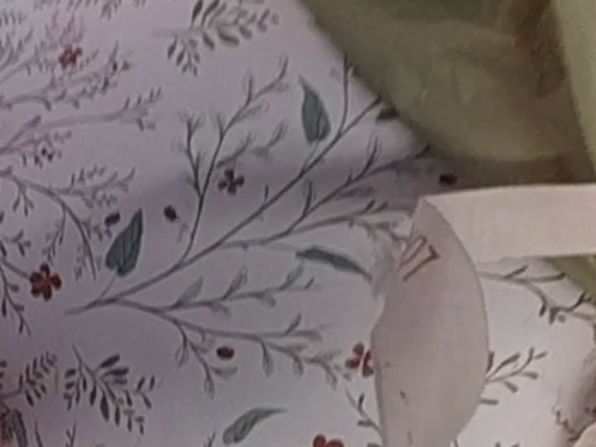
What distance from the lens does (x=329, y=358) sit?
0.828ft

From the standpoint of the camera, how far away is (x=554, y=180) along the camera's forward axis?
21.2 cm

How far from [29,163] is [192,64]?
0.103m

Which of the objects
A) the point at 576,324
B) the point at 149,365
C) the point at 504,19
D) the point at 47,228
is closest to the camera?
the point at 504,19

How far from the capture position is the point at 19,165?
0.296 m

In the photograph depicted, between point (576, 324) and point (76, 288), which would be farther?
point (76, 288)

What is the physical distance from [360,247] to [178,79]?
0.420 ft

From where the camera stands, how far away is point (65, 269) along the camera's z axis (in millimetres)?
279

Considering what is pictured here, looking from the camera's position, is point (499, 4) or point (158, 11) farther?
point (158, 11)

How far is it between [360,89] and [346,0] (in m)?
0.044

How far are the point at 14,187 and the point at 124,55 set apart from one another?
92mm

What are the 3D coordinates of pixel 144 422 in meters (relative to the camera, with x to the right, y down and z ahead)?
(-0.073, 0.092, 0.257)

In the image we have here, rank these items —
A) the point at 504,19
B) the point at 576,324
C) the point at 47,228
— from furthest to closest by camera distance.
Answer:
the point at 47,228
the point at 576,324
the point at 504,19

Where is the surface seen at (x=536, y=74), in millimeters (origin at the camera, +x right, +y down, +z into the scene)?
(93, -60, 213)

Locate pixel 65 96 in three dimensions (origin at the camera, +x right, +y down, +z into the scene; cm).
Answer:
(-12.8, -7.1, 30.1)

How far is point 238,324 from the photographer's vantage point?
26.1 cm

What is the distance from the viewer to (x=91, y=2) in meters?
0.314

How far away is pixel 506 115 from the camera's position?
222mm

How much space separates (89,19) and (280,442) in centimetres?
25.1

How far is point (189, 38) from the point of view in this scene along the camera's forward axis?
298 mm

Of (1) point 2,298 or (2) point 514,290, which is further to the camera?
(1) point 2,298

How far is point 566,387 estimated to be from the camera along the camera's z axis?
9.22 inches
